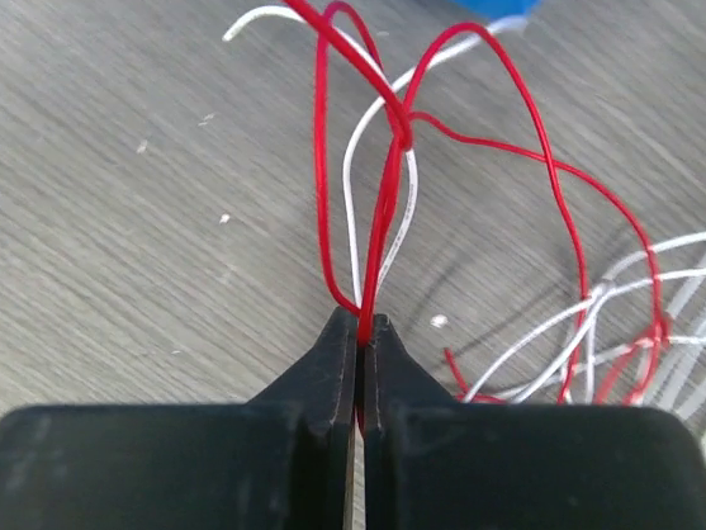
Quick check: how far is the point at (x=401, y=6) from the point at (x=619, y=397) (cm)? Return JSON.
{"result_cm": 15.4}
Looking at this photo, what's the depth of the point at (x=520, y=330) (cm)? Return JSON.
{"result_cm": 17.1}
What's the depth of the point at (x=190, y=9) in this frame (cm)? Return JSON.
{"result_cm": 15.5}
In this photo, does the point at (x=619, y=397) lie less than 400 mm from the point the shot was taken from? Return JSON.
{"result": true}
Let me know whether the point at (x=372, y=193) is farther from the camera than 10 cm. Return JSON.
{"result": true}
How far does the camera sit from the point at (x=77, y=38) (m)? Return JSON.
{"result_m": 0.157}
